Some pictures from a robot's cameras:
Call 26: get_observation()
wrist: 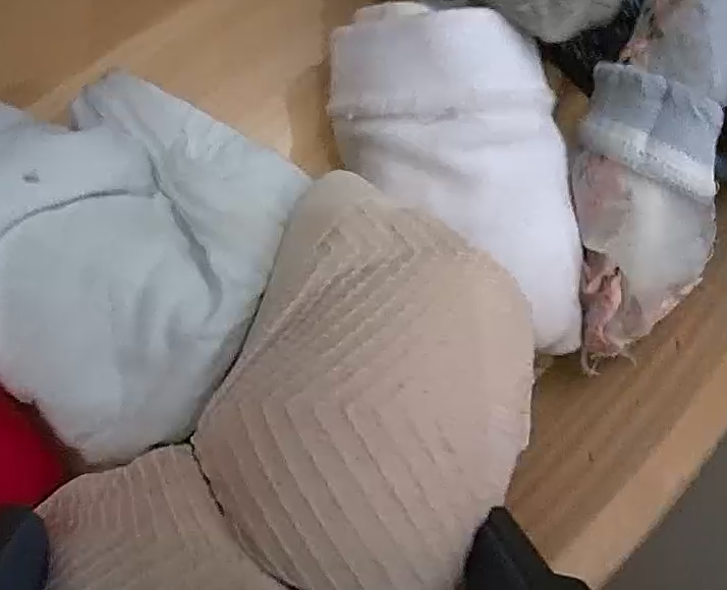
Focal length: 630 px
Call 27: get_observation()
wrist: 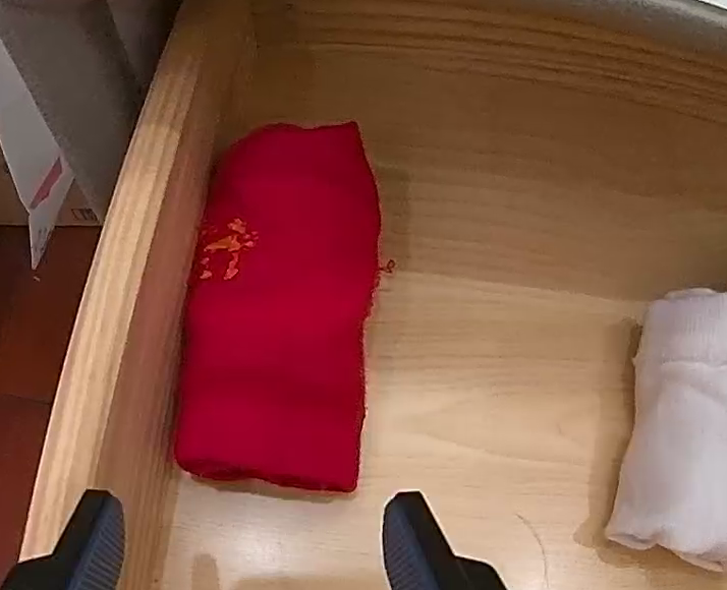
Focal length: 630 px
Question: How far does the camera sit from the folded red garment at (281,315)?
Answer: 192mm.

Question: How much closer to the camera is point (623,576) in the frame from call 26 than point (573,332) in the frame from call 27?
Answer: 113mm.

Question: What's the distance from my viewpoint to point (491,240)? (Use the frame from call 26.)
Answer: 155mm.

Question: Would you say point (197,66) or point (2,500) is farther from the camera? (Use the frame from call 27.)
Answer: Point (2,500).

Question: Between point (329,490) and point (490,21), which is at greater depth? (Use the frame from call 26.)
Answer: Point (490,21).

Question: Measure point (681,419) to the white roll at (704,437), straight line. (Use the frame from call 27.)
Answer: 11mm.

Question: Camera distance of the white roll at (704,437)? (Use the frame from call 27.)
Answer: 181mm.

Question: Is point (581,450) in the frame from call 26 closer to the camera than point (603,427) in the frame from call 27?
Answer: Yes.

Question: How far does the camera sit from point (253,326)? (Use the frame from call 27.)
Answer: 190mm.

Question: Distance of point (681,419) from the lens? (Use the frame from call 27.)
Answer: 189mm.

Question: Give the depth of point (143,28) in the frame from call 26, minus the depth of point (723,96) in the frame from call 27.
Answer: -125mm.

